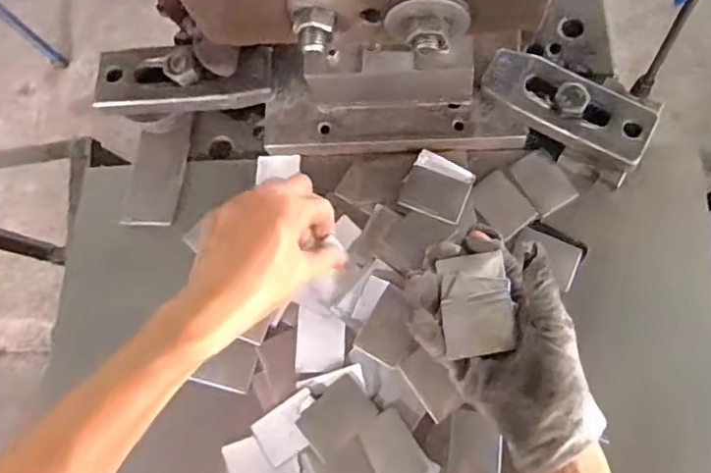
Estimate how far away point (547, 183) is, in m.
0.464
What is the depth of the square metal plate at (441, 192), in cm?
45.9
